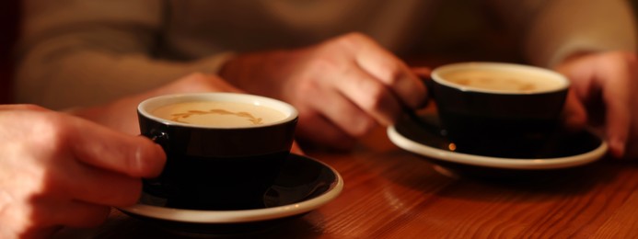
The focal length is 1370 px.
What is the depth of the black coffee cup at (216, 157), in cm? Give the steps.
Opposite edges: (139, 124), (297, 124)
Real size ≈ 9.3 cm
Size in the image = 297 − 139 = 158 px
Depth = focal length × real size / size in the image = 1370 × 9.3 / 158 = 80.6 cm
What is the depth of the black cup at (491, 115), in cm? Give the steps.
Opposite edges: (431, 90), (568, 90)
Real size ≈ 9.5 cm
Size in the image = 568 − 431 = 137 px
Depth = focal length × real size / size in the image = 1370 × 9.5 / 137 = 95.0 cm
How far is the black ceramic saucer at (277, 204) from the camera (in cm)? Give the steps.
Opposite edges: (143, 221), (336, 171)
Real size ≈ 11.4 cm
Size in the image = √((336 − 143)² + (221 − 171)²) = 199 px
Depth = focal length × real size / size in the image = 1370 × 11.4 / 199 = 78.5 cm
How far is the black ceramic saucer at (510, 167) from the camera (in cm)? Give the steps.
Opposite edges: (387, 136), (607, 153)
Real size ≈ 15.3 cm
Size in the image = √((607 − 387)² + (153 − 136)²) = 221 px
Depth = focal length × real size / size in the image = 1370 × 15.3 / 221 = 94.8 cm
